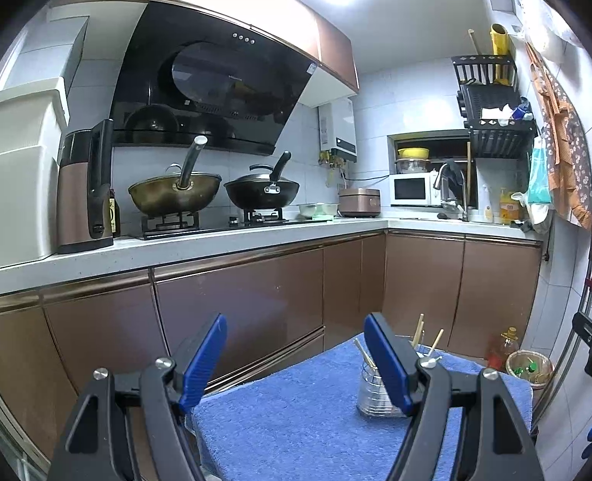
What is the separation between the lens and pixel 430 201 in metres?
1.499

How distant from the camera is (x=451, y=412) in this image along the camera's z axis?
1.007 ft

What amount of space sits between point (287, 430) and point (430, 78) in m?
2.241

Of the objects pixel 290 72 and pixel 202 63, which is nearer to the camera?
pixel 202 63

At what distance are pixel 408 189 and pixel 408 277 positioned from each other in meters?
0.771

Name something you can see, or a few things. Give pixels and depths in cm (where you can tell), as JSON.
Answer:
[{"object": "bin", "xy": [530, 368]}, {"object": "towel", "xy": [292, 416], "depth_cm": 36.9}]

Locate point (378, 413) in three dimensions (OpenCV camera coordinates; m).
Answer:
(0.160, 0.330, 0.342)

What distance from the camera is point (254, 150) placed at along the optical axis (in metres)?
1.210

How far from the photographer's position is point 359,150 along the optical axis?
186.9cm

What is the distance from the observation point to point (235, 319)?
568mm

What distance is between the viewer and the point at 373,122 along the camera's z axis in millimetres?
1752

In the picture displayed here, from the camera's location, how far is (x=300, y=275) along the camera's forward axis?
744 mm

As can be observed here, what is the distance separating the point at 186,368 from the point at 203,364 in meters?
0.012

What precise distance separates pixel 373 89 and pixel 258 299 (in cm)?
200.0

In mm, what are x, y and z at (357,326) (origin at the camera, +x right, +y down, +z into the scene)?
(307, 425, 1091)

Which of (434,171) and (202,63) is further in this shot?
(434,171)

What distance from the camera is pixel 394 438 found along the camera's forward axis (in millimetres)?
283

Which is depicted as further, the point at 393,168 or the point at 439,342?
the point at 393,168
